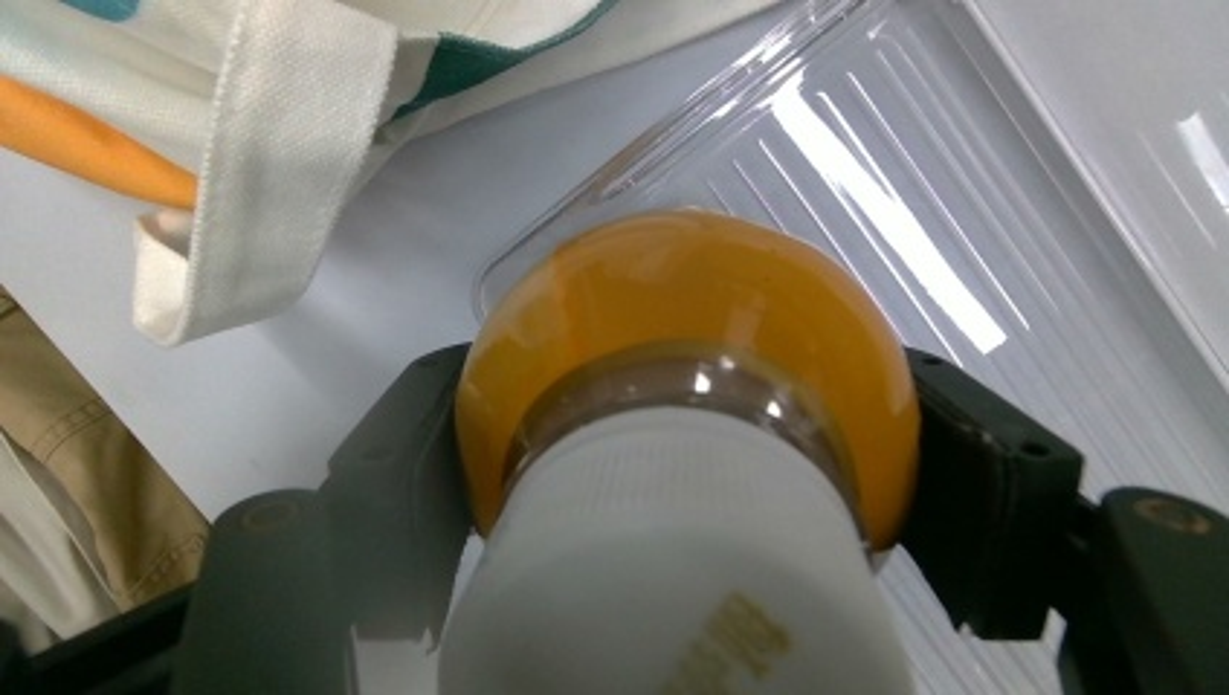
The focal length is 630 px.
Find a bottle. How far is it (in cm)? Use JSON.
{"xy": [705, 490], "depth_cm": 5.5}
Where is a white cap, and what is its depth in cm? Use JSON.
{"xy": [676, 580], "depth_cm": 5.1}
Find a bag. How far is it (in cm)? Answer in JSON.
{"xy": [227, 108], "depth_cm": 9.7}
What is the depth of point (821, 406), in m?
0.074
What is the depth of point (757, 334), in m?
0.074
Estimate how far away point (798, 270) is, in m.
0.078
